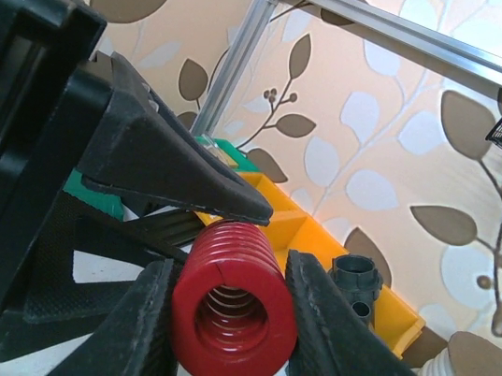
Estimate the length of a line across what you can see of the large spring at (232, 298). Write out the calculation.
True span: about 2.6 cm
Endpoints: (173, 298), (291, 298)
Span in the image = 291 - 173 = 118 px
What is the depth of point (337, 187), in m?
0.61
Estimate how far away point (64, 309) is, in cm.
10.3
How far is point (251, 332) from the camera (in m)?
0.09
